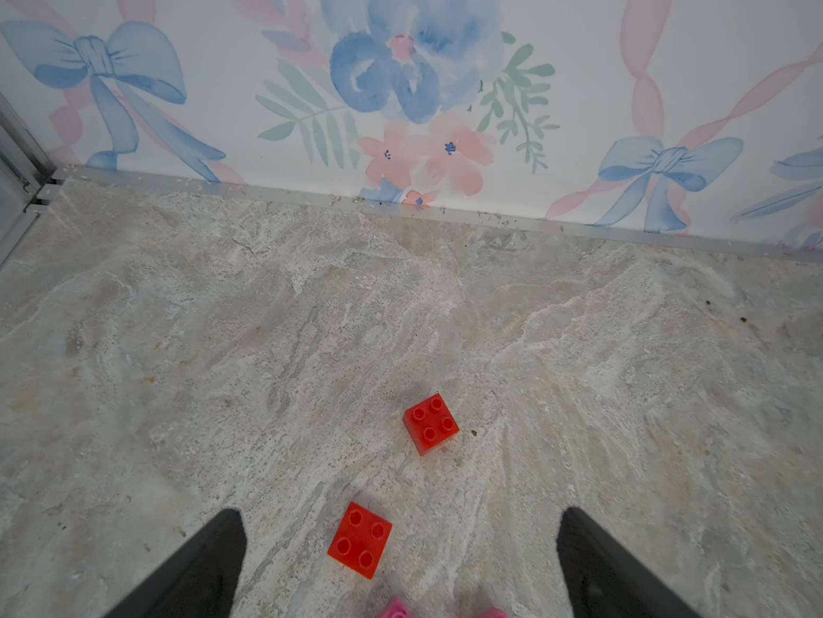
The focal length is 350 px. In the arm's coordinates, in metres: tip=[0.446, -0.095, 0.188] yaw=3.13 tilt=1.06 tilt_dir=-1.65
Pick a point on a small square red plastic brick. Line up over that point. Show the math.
Small square red plastic brick: at (362, 532)
Spot straight below the gripper: (372, 548)
Gap right in the image ~ -0.007 m
Gap up in the image ~ 0.008 m
Image right, in the arm's axes = (cos(yaw), sin(yaw)) = (cos(3.13), sin(3.13)) = (-1.000, 0.012)
Image up, in the arm's axes = (-sin(yaw), cos(yaw)) = (-0.012, -1.000)
Move = gap right * image right + gap up * image up = -0.007 * (-1.000, 0.012) + 0.008 * (-0.012, -1.000) = (0.007, -0.008) m
Target = tip + move = (0.446, -0.095) + (0.007, -0.008) = (0.453, -0.103) m
Length of the move = sqrt(0.007**2 + (-0.008)**2) = 0.011 m
Lined up already (within 0.02 m)? 0.011 < 0.02, so yes
